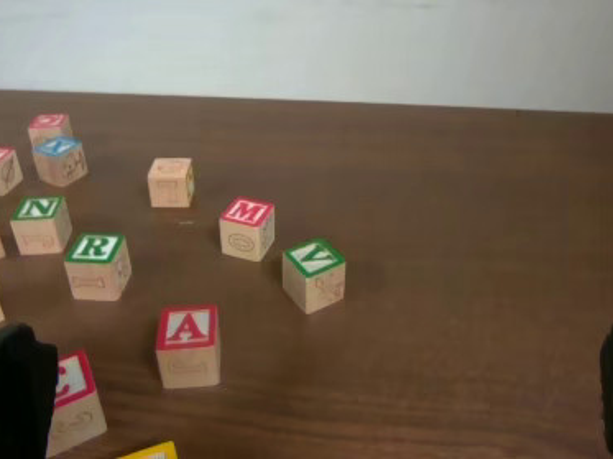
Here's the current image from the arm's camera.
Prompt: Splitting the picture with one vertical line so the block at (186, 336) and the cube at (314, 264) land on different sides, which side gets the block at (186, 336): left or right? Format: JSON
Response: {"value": "left"}

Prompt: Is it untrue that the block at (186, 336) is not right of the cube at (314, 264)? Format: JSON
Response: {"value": "no"}

